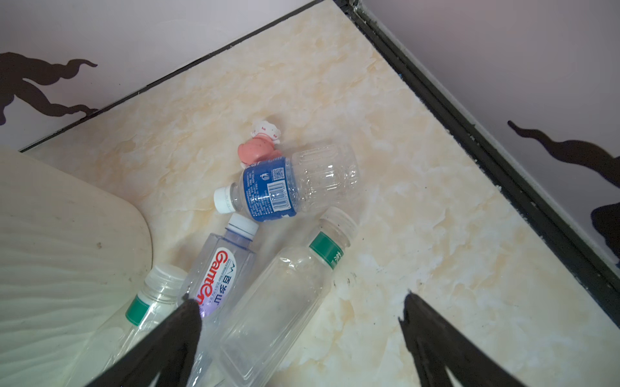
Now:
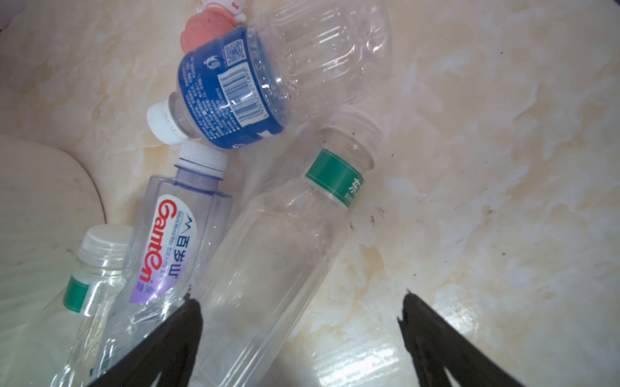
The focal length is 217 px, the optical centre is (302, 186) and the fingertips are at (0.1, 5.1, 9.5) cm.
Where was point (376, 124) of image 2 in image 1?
[352, 221]
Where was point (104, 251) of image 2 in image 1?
[164, 280]
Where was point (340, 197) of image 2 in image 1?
[328, 262]
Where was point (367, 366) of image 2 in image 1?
out of view
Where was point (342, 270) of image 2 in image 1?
[326, 316]
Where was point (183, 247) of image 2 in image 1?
[226, 283]
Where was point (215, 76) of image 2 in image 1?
[265, 184]
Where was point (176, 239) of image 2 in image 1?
[223, 277]
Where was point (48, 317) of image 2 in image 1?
[110, 327]
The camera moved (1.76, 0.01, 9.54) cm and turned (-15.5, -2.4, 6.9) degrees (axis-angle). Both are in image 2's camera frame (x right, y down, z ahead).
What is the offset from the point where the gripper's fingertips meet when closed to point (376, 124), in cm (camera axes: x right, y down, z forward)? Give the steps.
Same point in image 1: (352, 221)
Lens distortion: small, but non-square pixels can throw off triangulation
Estimated depth ≈ 16.5 cm
Right of the camera ≈ 5.6 cm
Down from the camera ≈ -4.4 cm
From the fingertips = (right, down, depth) − fingertips = (5.6, -4.4, 16.5) − (0.1, 5.1, 9.5) = (5.5, -9.5, 7.0) cm
If I closed now, would that point be between the fingertips? no
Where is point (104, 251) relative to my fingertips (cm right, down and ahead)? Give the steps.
Same point in image 1: (164, 280)
Lens distortion: small
Corrected for the turn = (164, 280) rotated by (15.5, 2.4, -6.9) degrees = (194, 228)
Parallax in x = 194 − 104 = 90 px
Pixels from centre = 194 − 302 = -108 px
Depth = (focal length × move right − pixels from centre × move ahead) ÷ parallax = (217 × 1.76 − (-108) × 9.54) ÷ 90 = (381.92 − (-1030.32)) ÷ 90 = 1412.24 ÷ 90 = 15.7 cm
Right of the camera ≈ -14.3 cm
Down from the camera ≈ 4.4 cm
From the fingertips = (right, down, depth) − fingertips = (-14.3, 4.4, 15.7) − (0.1, 5.1, 9.5) = (-14.4, -0.7, 6.2) cm
If I closed now, would that point be between the fingertips? no
